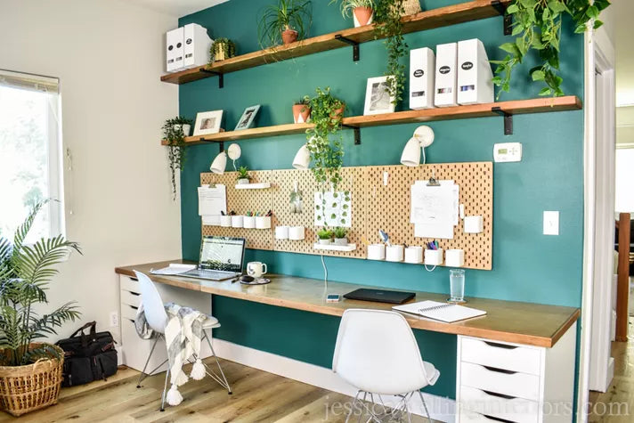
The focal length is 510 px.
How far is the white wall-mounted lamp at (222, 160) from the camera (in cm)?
371.7
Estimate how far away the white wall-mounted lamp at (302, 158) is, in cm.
312.9
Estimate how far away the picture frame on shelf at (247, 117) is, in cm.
357.5
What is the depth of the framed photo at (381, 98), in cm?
288.3
